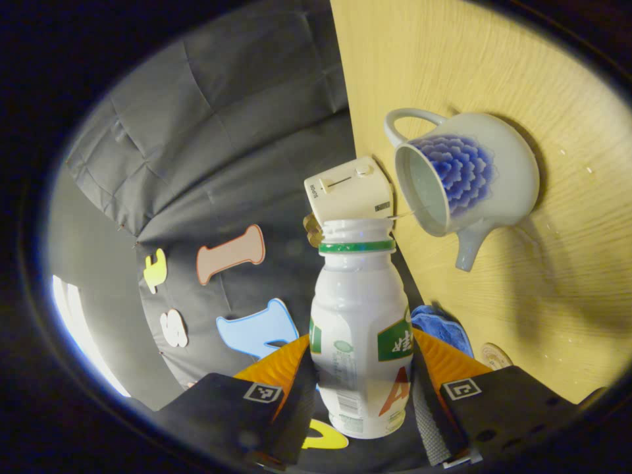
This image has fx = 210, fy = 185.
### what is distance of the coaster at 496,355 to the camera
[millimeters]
168 mm

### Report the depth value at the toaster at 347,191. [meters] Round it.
0.40 m

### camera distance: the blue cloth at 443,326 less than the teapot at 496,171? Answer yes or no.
no

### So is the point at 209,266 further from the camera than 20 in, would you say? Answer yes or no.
yes

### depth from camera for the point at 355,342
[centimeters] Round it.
8 cm

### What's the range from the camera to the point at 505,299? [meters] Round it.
0.15 m

